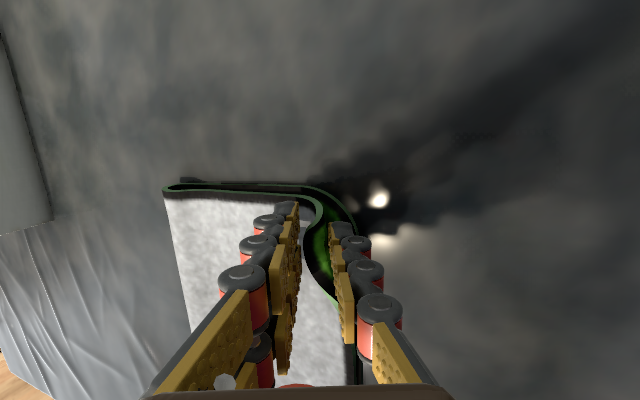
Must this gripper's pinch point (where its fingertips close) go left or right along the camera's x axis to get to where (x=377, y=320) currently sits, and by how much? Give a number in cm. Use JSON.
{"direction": "right", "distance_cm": 2.1}

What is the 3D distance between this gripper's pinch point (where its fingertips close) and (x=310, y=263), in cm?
1.6

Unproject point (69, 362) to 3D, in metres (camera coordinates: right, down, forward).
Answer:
(-0.341, 0.221, 0.434)

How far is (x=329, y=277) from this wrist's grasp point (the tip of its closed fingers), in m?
0.025

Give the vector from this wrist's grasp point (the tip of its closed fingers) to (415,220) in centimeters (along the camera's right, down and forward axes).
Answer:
(5.4, -1.6, 0.2)

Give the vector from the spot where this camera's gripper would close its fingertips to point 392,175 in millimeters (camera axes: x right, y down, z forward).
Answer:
(41, -40, 1)

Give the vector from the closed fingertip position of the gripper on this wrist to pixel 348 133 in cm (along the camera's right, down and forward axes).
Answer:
(1.8, -6.3, 0.6)

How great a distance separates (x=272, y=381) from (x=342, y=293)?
3.8 cm

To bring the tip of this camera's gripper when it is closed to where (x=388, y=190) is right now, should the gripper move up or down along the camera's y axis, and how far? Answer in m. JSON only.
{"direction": "up", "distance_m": 0.032}

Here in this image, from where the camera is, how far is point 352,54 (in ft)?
0.526

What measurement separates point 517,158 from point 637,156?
0.040 metres

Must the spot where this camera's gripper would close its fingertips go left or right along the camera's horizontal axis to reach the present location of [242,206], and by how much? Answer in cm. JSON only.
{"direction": "left", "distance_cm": 4.8}

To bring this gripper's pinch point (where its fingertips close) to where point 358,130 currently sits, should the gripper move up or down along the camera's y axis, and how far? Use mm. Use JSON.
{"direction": "up", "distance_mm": 64}

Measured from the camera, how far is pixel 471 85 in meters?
0.141

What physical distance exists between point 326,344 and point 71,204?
293mm

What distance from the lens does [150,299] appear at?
0.305 meters

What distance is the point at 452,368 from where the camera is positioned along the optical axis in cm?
18.3

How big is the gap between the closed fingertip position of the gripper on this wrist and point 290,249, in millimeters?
36

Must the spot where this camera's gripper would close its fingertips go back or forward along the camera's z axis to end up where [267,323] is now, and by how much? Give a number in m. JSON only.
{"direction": "back", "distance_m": 0.063}

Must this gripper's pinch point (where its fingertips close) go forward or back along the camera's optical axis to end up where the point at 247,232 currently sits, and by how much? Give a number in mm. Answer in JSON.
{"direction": "forward", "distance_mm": 47}
